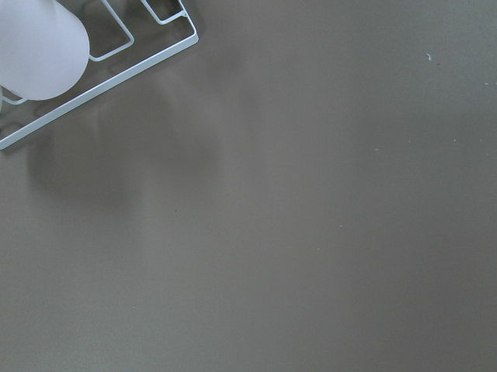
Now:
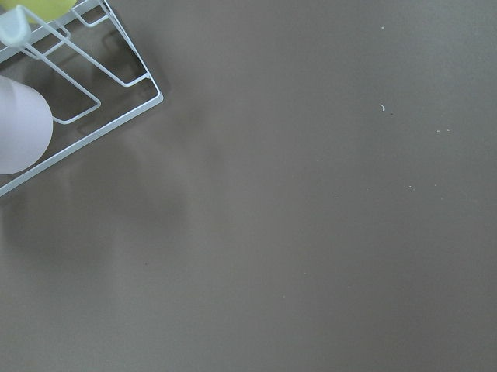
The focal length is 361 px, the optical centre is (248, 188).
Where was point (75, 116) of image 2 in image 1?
[107, 53]
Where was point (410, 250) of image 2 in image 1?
[451, 207]
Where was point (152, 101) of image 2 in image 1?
[187, 41]
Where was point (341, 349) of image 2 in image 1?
[375, 305]
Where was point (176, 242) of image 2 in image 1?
[208, 189]
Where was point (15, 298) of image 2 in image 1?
[39, 240]
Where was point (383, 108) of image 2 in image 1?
[430, 58]
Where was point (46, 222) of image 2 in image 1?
[73, 163]
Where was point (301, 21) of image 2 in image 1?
out of view
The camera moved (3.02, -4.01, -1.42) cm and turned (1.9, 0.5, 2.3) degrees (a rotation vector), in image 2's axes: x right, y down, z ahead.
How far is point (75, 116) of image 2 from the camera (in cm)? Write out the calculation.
Match in image 1: (107, 53)
Lens distortion: small
Corrected for the turn = (107, 53) rotated by (-1.9, -0.5, -2.3) degrees = (100, 72)
Disparity in y = 72 - 116 = -44 px
Pixels from centre = 72 - 188 = -116 px
Depth = (focal length * move down - pixels from centre * move ahead) / disparity = (361 * (-4.01) - (-116) * (-1.42)) / (-44) = (-1447.61 - 164.72) / (-44) = -1612.33 / (-44) = 36.6 cm
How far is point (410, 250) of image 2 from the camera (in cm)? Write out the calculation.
Match in image 1: (451, 207)
Lens distortion: small
Corrected for the turn = (451, 207) rotated by (-1.9, -0.5, -2.3) degrees = (448, 211)
Disparity in y = 211 - 250 = -39 px
Pixels from centre = 211 - 188 = 23 px
Depth = (focal length * move down - pixels from centre * move ahead) / disparity = (361 * (-4.01) - 23 * (-1.42)) / (-39) = (-1447.61 - (-32.66)) / (-39) = -1414.95 / (-39) = 36.3 cm
